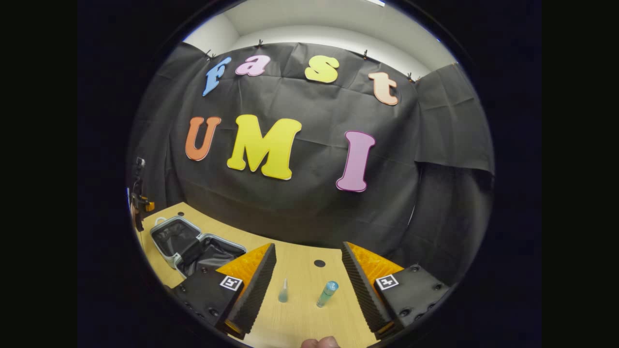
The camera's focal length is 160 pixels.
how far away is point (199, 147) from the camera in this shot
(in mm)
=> 778
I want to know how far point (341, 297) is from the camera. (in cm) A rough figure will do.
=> 46
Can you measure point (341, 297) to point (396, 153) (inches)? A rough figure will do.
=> 31
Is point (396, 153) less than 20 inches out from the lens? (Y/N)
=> N
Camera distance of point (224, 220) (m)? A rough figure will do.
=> 0.87
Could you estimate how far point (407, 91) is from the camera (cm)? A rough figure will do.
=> 61
